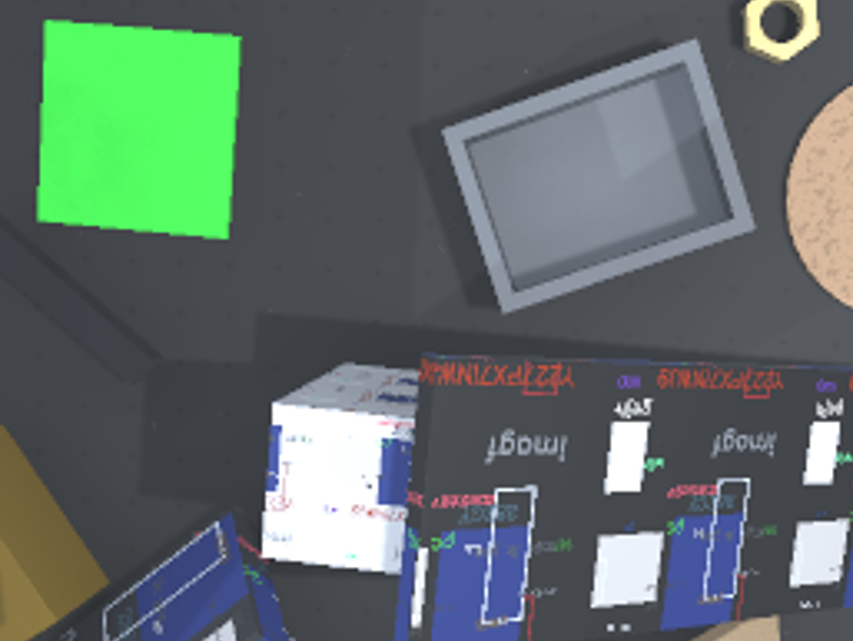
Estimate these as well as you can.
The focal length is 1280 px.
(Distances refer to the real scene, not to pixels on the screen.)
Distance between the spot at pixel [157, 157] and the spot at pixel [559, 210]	167 mm
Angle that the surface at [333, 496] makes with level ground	0 deg
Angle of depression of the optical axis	82 deg
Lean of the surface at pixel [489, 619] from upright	52 deg
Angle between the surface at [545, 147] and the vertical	90 deg
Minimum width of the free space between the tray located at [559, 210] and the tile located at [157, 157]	88 mm
